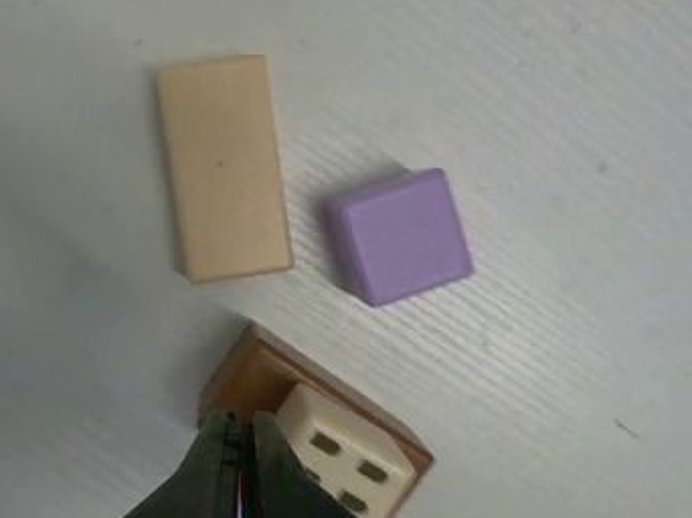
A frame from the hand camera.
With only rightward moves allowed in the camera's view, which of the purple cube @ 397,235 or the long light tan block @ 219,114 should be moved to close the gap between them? the long light tan block
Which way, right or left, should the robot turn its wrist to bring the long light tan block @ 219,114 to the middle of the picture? left
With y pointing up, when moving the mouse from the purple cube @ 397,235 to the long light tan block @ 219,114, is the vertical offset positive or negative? positive
